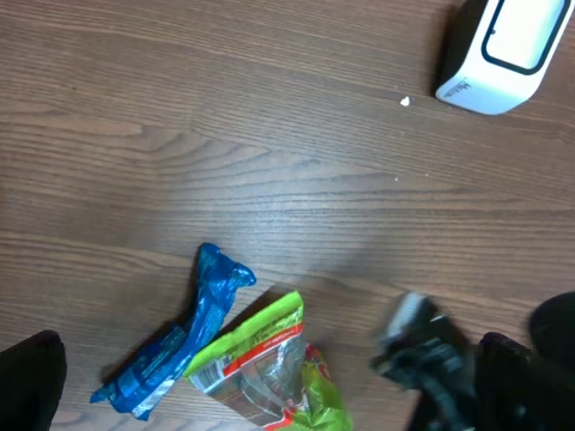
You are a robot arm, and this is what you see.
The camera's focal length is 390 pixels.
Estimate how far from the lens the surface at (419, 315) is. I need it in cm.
25.0
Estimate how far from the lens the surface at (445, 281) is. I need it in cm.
45.0
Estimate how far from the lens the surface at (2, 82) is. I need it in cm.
35.0
